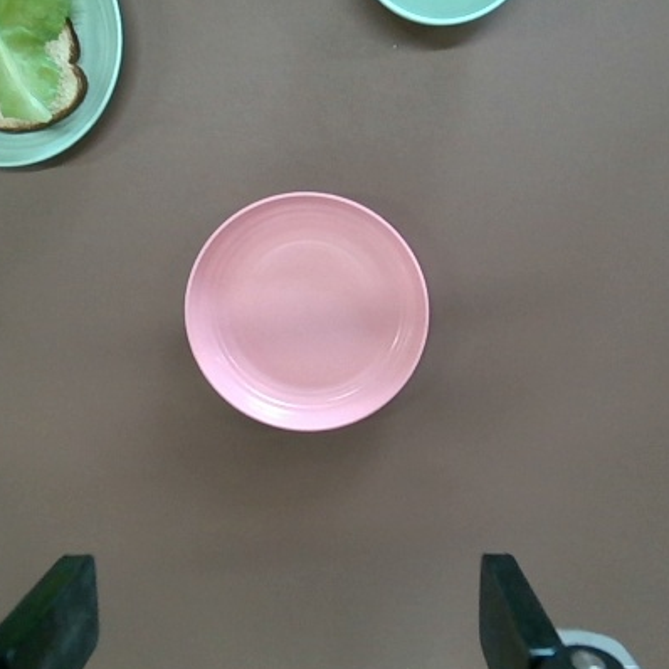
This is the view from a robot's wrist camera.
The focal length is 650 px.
* **the pink plate real width (m):** 0.198
* **the pink plate range from camera (m):** 0.551
